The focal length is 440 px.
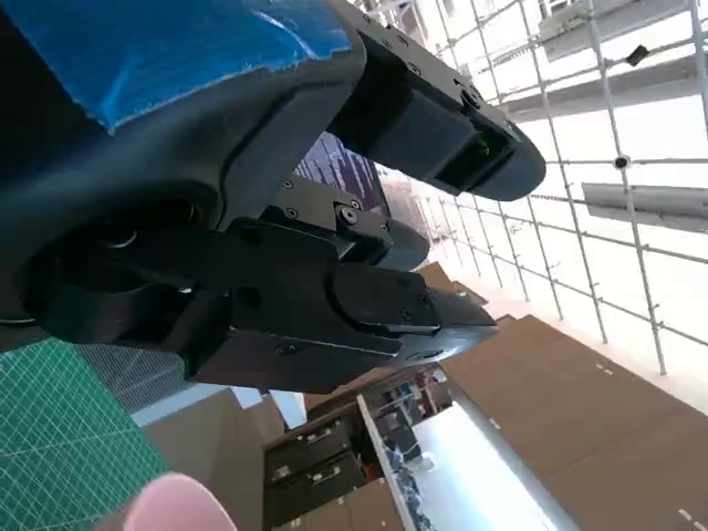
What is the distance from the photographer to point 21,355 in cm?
32.7

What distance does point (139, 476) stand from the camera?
0.41 m

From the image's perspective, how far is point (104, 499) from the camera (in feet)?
1.14
